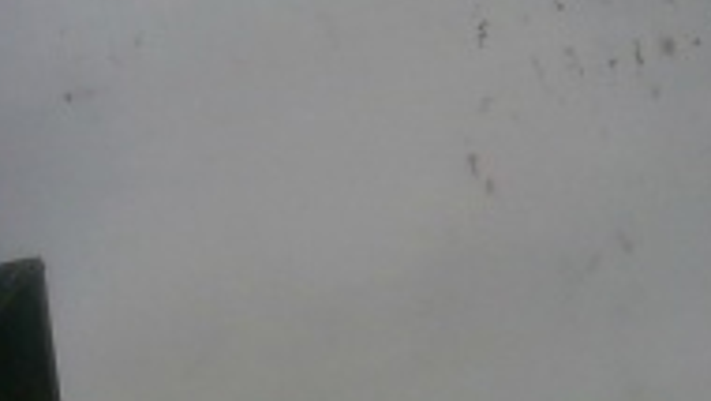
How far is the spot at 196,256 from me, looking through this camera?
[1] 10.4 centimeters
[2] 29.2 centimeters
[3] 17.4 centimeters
[2] 29.2 centimeters
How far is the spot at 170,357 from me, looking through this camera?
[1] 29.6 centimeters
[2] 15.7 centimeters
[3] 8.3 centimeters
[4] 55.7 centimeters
[1] 29.6 centimeters
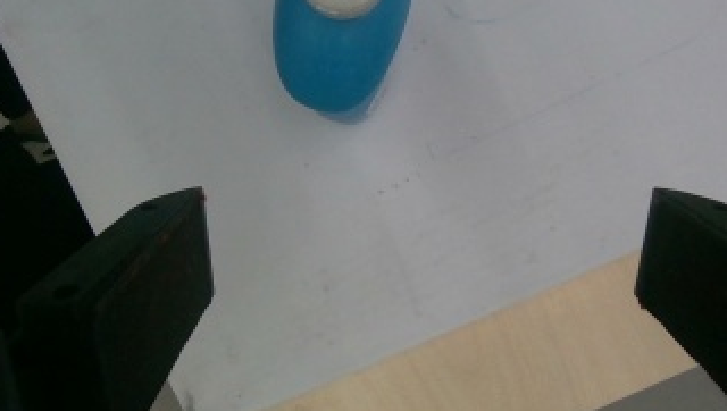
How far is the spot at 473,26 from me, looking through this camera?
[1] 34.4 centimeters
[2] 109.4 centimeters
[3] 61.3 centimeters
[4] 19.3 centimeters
[1] 34.4 centimeters
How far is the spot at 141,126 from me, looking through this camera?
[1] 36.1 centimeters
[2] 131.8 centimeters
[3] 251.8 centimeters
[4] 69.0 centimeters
[1] 36.1 centimeters
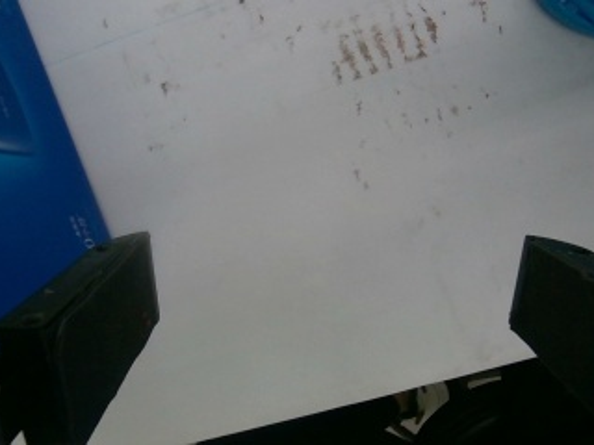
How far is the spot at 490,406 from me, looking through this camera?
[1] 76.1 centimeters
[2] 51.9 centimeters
[2] 51.9 centimeters
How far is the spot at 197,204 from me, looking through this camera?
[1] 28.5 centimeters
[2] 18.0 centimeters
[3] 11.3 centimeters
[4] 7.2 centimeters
[1] 28.5 centimeters
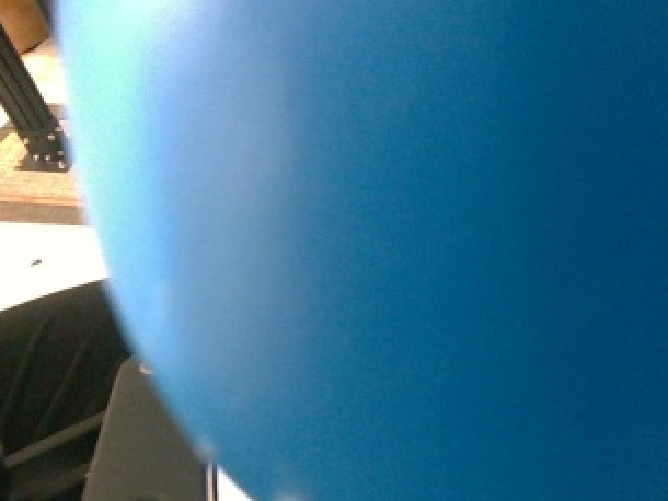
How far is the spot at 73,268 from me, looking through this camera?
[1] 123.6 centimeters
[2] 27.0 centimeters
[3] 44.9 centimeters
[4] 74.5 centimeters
[1] 123.6 centimeters
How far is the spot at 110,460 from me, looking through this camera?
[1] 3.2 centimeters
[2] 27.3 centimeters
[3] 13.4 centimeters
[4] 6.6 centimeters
[4] 6.6 centimeters
